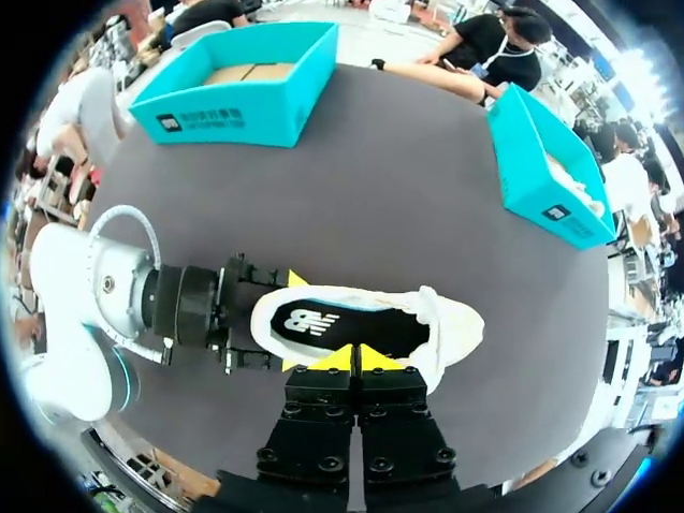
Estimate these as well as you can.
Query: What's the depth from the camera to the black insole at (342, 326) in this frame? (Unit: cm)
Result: Estimated at 25.6 centimeters.
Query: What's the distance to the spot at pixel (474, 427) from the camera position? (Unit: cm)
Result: 26.3 centimeters from the camera.
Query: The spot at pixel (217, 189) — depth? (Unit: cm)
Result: The camera is 32.6 centimeters from the spot at pixel (217, 189).
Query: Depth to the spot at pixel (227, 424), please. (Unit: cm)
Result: Looks like 24.7 centimeters.
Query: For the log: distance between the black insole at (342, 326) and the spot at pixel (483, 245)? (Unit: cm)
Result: Somewhere around 27.7 centimeters.
